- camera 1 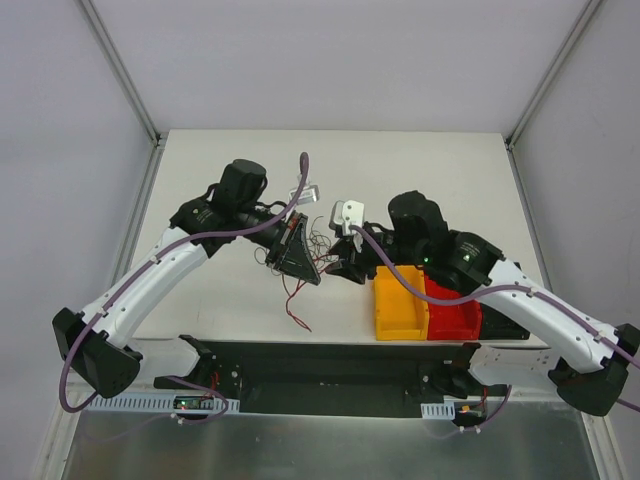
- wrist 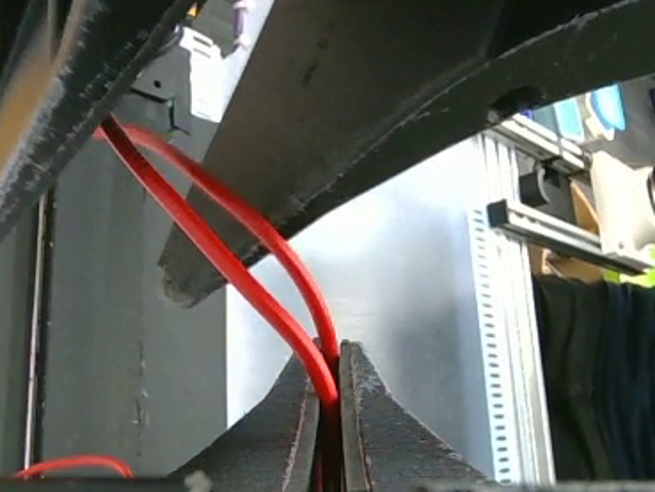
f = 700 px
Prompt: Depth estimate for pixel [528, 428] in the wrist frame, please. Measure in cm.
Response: Around 74.3 centimetres.

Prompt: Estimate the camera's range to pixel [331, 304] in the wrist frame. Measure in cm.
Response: Around 58.6 centimetres.

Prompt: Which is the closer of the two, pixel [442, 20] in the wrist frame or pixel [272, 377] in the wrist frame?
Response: Pixel [442, 20] in the wrist frame.

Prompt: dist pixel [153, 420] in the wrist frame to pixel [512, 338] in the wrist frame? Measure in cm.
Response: Around 45.2 centimetres.

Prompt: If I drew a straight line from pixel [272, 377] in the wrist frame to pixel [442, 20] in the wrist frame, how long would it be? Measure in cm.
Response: Around 43.0 centimetres.

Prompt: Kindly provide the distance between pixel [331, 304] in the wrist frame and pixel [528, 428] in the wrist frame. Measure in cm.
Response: Around 30.5 centimetres.

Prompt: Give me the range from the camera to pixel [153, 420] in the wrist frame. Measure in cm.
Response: Around 44.0 centimetres.

